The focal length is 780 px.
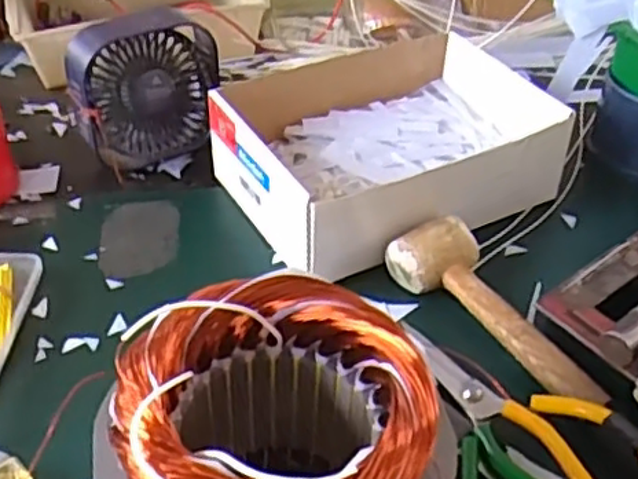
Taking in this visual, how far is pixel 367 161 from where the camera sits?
62.5 cm

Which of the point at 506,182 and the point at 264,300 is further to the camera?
the point at 506,182

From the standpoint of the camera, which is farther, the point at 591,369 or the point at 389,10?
the point at 389,10

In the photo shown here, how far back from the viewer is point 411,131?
66.5 cm

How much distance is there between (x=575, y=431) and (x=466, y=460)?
0.06m

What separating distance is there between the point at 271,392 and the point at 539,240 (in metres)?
0.31

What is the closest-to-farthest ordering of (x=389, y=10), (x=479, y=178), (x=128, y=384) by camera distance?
(x=128, y=384), (x=479, y=178), (x=389, y=10)

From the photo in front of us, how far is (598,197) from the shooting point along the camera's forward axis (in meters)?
0.65

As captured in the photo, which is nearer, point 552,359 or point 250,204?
point 552,359

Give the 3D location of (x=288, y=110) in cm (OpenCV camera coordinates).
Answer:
(-2.6, -11.0, 67.2)

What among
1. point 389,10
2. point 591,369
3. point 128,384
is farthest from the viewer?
point 389,10

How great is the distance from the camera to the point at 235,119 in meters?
0.59

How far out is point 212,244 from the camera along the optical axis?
605 mm

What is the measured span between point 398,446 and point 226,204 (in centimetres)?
38.3

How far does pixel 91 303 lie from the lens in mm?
559

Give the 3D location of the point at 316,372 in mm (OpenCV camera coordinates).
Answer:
(-1, 62, 368)

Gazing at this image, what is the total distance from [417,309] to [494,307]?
0.06 m

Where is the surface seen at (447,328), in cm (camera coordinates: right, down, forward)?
(8.9, 6.2, 54.2)

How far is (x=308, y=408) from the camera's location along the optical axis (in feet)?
1.28

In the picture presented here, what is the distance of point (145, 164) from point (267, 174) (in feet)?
0.56

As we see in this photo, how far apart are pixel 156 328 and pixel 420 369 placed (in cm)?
11.1

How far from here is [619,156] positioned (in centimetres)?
66.9

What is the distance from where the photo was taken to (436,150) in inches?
25.57
